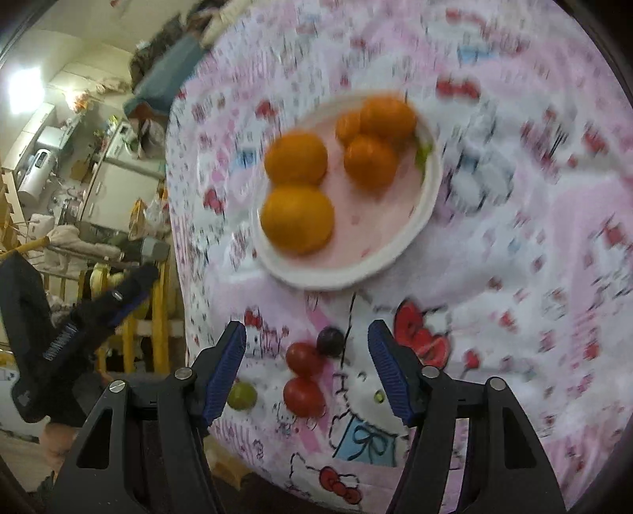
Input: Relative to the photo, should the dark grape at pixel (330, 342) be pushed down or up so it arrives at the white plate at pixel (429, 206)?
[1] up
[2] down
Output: [1]
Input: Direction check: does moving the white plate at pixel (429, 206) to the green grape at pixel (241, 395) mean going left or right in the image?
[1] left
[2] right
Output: [1]
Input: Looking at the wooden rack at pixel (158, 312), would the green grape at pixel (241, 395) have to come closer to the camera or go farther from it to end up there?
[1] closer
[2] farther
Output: [2]
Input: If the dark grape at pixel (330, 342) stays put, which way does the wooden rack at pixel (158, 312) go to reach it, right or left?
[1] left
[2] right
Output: [2]
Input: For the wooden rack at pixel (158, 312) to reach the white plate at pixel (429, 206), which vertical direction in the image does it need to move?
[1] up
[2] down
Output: [1]
